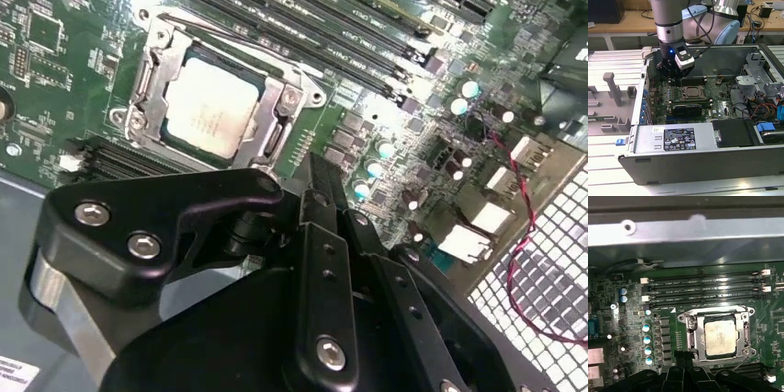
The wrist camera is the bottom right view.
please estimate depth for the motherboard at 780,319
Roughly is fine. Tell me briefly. 233 mm, roughly.
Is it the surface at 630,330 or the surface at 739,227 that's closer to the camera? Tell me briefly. Going with the surface at 739,227.
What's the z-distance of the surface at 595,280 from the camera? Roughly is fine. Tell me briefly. Its depth is about 191 mm.
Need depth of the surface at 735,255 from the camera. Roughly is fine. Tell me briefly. Approximately 159 mm.
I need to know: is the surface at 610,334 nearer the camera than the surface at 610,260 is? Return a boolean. false
